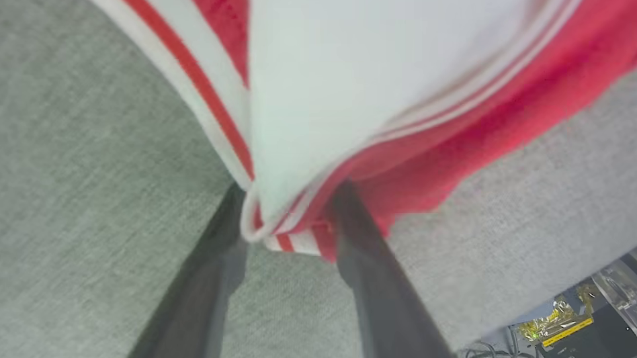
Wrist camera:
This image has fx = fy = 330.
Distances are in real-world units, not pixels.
How long would a straight line from the point at (70,84) to the point at (180,61) be? Round it.
Answer:
3cm
Next: the point at (430,182) or the point at (180,61), which is closer to the camera?
Answer:
the point at (180,61)
Out of the point at (603,206) and the point at (22,245), which one is the farther away?
Answer:
the point at (603,206)
Let me know how far beyond the point at (70,84) the point at (585,176) sits along the viewing direction. Round it.
Answer:
4cm
Check whether the distance from the camera to the point at (562,42) exceeds 3.5cm. True or false?
Answer:
true
